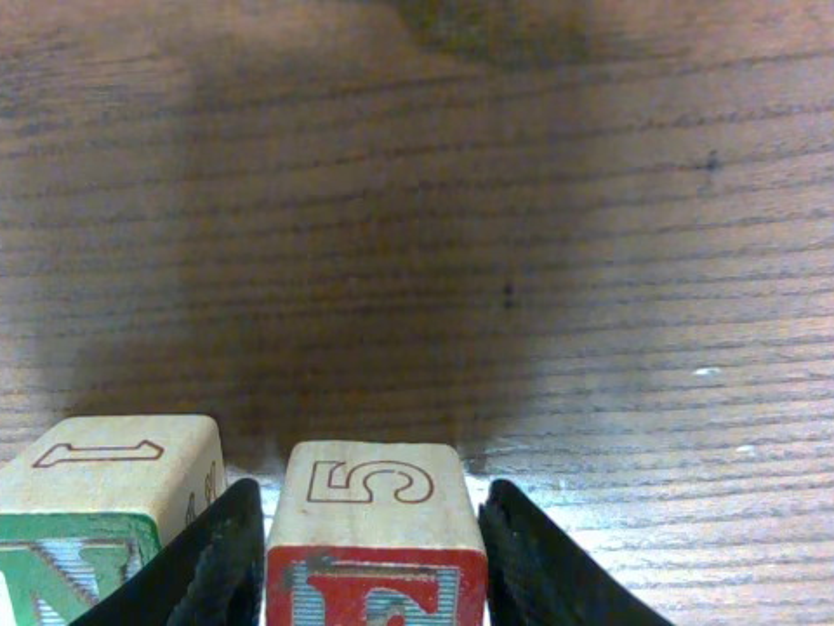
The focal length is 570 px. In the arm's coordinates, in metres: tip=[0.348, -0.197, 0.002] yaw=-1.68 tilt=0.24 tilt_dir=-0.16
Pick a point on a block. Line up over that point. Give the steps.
Block: pixel (376, 557)
Going straight down, the gripper lands at: (361, 513)
Offset right in the picture: about 0.002 m
Offset up in the picture: about 0.008 m, after correcting for the viewing angle (in raw pixels, the point is below the landing spot)
Picture right, in the arm's axes = (cos(yaw), sin(yaw)) = (cos(-1.68), sin(-1.68)) = (-0.109, -0.994)
Picture up, in the arm's axes = (-sin(yaw), cos(yaw)) = (0.994, -0.109)
Move = offset right * picture right + offset up * picture up = 0.002 * (-0.109, -0.994) + 0.008 * (0.994, -0.109) = (0.008, -0.003) m
Target = tip + move = (0.348, -0.197) + (0.008, -0.003) = (0.356, -0.200) m
Distance to move = sqrt(0.008^2 + (-0.003)^2) = 0.009 m
Already lined up (within 0.02 m)? 0.009 < 0.02, so yes
